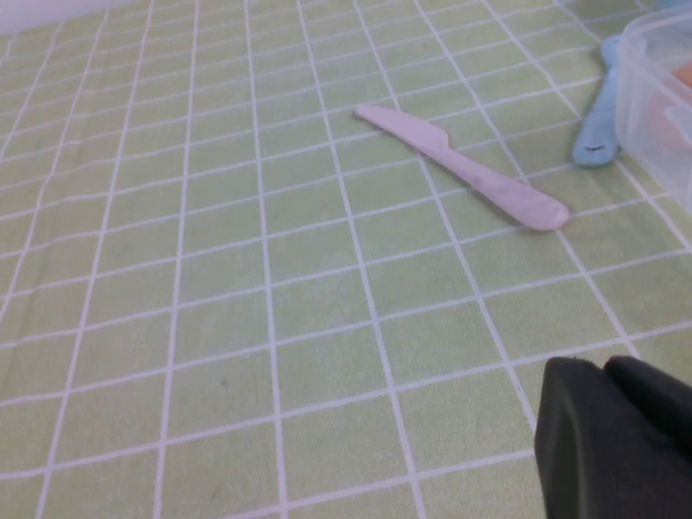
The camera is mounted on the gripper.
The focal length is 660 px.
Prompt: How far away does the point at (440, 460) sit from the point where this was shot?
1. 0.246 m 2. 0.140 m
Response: 1.

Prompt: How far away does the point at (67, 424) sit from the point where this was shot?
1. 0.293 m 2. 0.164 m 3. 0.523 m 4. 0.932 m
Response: 1.

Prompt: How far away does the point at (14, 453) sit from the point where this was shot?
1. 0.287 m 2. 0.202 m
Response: 1.

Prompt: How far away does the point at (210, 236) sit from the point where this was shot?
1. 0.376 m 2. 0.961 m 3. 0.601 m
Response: 1.

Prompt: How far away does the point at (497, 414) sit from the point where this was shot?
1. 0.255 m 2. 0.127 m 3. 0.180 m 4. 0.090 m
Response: 1.

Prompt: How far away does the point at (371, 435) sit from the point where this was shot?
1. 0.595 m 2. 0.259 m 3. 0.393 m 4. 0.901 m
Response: 2.

